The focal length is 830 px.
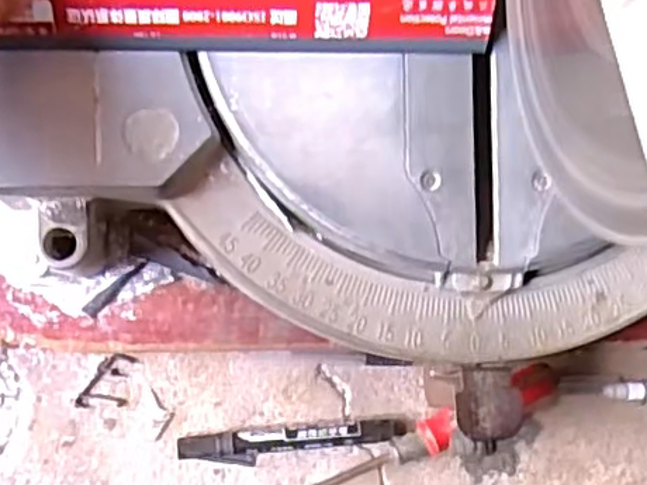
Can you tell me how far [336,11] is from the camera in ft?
1.284

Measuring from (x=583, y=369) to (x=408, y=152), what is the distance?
0.700ft

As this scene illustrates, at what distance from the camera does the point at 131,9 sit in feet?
1.243

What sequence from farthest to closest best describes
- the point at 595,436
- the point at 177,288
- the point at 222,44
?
1. the point at 595,436
2. the point at 177,288
3. the point at 222,44

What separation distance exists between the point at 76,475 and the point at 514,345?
260 mm

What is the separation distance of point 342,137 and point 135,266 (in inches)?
5.65

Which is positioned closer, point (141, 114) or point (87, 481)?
point (141, 114)

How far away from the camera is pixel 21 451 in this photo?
0.472 metres

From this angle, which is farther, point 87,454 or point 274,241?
point 87,454

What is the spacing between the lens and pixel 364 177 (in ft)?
1.320

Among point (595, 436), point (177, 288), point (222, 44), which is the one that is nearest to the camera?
point (222, 44)

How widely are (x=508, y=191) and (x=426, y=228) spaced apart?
0.046 m

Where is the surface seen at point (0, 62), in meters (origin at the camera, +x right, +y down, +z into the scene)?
(-0.151, -0.084, 0.386)

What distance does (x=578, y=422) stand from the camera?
0.525 m

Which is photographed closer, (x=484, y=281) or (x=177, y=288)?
(x=484, y=281)

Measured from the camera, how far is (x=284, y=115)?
15.74 inches

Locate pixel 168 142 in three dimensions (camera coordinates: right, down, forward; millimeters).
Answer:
(-74, -47, 394)

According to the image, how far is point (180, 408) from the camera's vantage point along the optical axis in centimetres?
48.6

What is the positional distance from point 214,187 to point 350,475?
0.202 meters

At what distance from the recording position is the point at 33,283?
1.481ft

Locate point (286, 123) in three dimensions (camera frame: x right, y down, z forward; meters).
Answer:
(-0.018, -0.057, 0.400)

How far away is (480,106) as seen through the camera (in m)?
0.418

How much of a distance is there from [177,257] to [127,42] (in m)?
0.128
